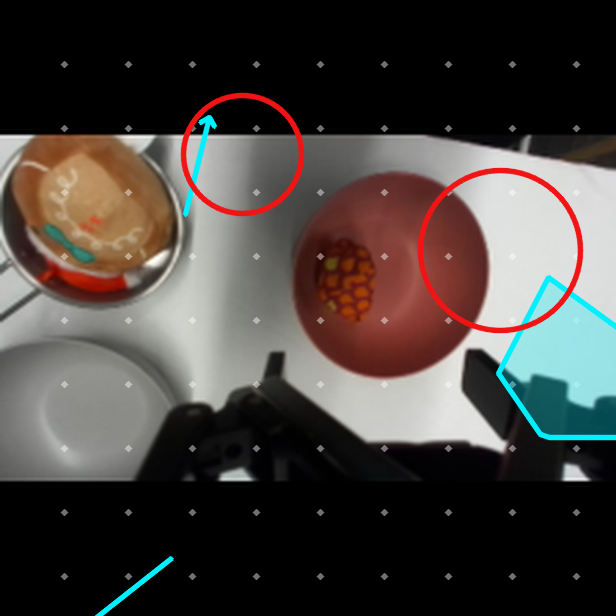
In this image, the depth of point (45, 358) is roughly 287 mm.
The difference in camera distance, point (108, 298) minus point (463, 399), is -113 mm.
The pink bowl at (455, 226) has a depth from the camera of 297 mm.
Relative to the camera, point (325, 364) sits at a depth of 348 mm.
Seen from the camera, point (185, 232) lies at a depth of 305 mm.
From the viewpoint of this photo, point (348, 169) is 318 mm away.
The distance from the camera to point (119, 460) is 327 mm.
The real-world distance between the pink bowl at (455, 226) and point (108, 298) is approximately 301 mm.
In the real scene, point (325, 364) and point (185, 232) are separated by 188 mm, point to point.
